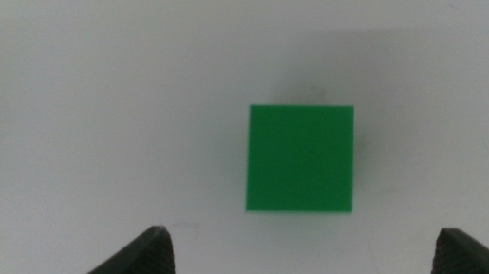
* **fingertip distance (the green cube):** 92 millimeters
